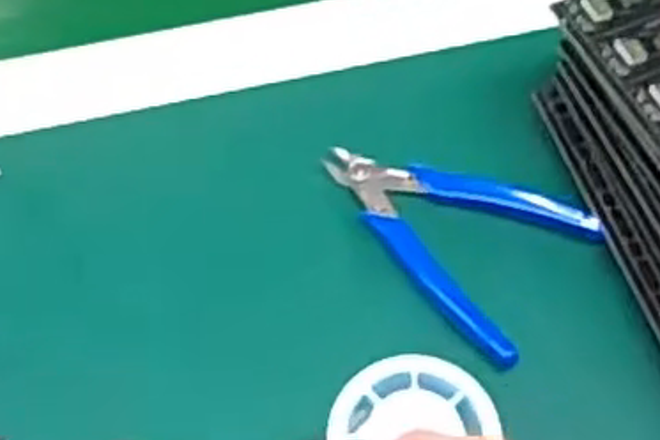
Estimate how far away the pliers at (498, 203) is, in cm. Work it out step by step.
Edges: (325, 157), (604, 240)
Real span across the view ≈ 12.4 cm
Span in the image = √((604 − 325)² + (240 − 157)²) = 291 px
Focal length ≈ 1120 px
Distance = focal length × real span / span in the image = 1120 × 12.4 / 291 = 47.7 cm
